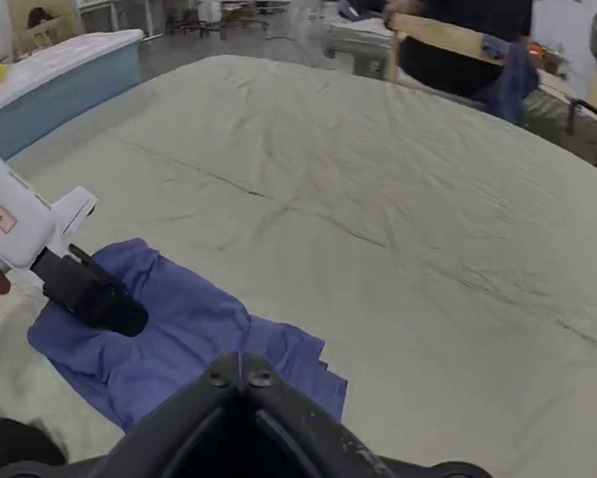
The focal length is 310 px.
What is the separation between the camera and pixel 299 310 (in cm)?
34.1

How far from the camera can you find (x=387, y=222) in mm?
447

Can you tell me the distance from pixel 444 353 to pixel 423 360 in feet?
0.09

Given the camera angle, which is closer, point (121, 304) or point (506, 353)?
point (121, 304)

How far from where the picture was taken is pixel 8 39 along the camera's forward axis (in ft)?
6.82

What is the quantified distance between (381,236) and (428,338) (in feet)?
0.51

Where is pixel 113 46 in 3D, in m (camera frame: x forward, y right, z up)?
(0.625, -0.475, 0.514)

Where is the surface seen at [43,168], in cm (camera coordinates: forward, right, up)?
(48.0, -51.3, 14.0)

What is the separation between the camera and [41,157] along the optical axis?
50.6 centimetres

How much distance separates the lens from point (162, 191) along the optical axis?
0.46 metres

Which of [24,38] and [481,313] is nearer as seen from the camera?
[481,313]

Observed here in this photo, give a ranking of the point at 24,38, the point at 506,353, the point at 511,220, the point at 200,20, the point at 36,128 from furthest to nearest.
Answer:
the point at 200,20 → the point at 24,38 → the point at 36,128 → the point at 511,220 → the point at 506,353

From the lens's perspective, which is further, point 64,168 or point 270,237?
point 64,168

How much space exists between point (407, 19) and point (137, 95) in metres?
0.95

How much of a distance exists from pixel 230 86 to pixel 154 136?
0.32m

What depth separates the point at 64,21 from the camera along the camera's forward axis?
1907mm

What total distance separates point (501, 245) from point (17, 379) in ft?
2.21

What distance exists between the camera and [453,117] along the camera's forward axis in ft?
2.48

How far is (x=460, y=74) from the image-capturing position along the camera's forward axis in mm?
970

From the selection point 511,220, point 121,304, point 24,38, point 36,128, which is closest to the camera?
point 121,304

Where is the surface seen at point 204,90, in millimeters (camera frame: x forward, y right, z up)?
(757, -246, 403)

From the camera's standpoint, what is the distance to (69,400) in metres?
0.23

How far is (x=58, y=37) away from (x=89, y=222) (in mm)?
3195
